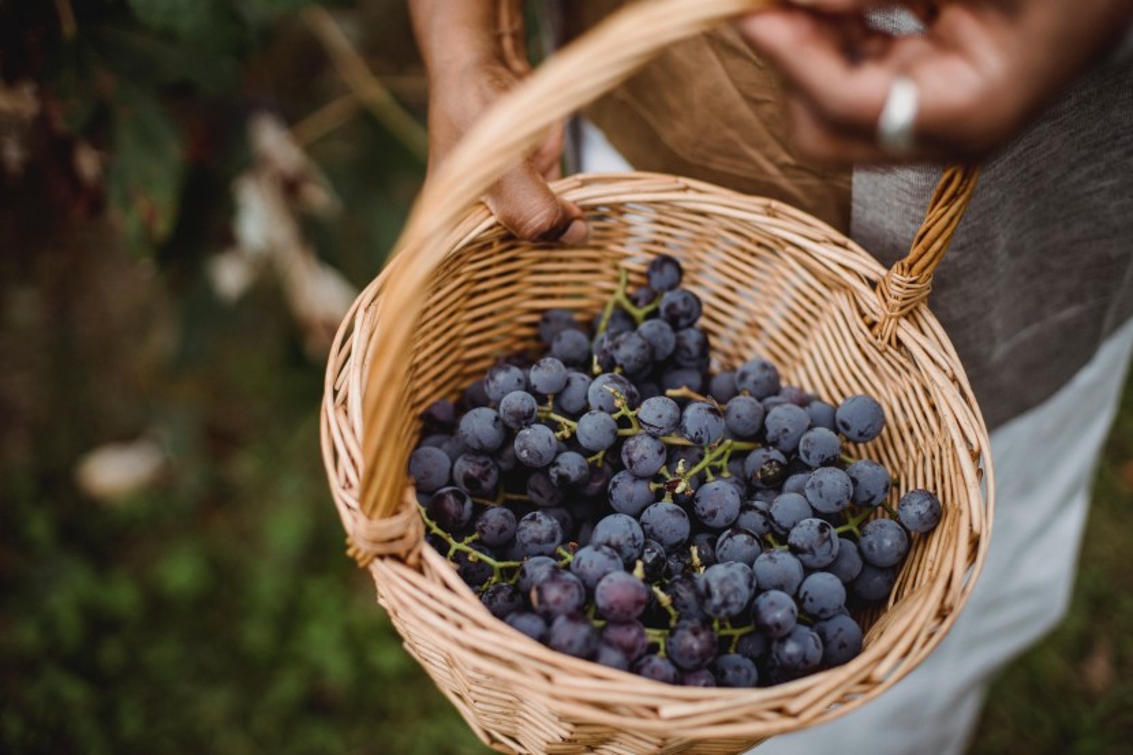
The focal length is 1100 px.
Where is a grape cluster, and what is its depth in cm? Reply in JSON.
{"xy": [662, 497], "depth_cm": 43.9}
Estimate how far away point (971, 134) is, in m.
0.324
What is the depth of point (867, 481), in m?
0.429
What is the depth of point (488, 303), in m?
0.501
